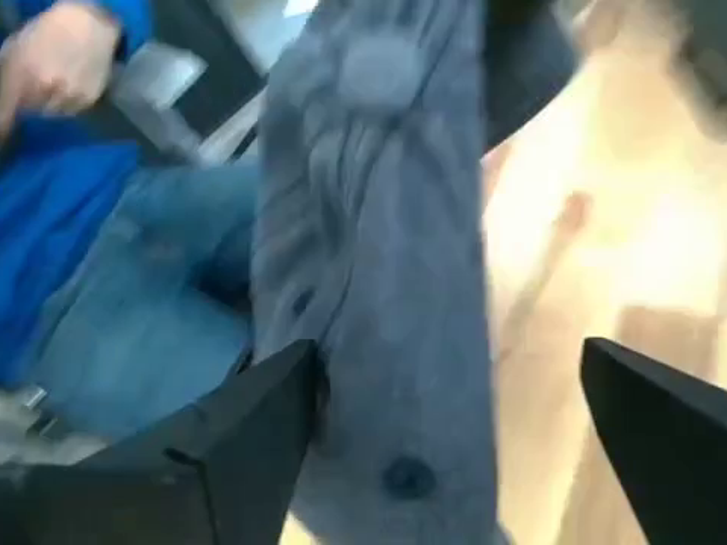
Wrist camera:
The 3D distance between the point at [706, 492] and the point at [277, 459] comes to 0.065m.
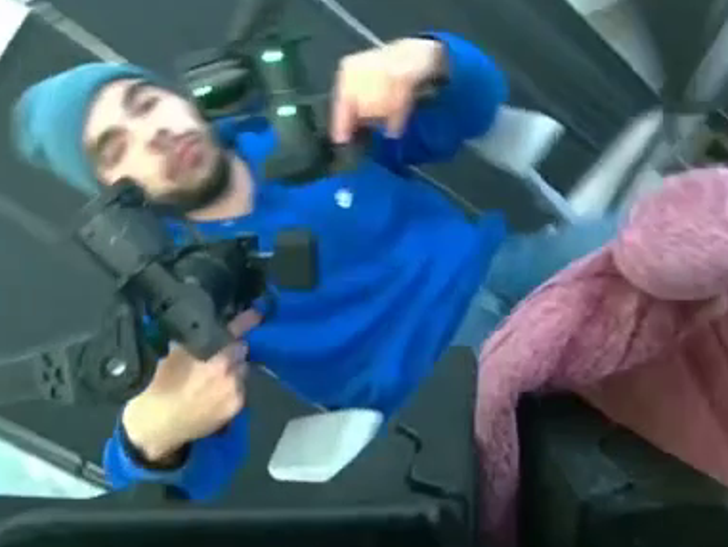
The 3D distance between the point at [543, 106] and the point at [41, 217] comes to 1.761m.
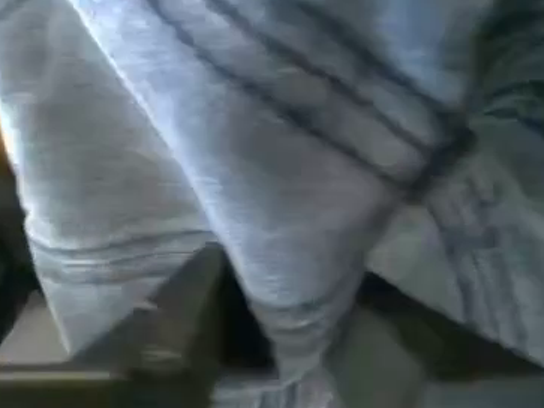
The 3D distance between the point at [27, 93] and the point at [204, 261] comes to 0.051m.
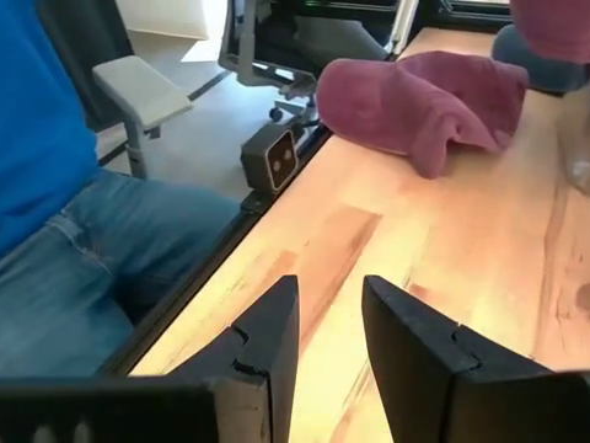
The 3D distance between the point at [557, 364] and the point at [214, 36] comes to 3.166m.
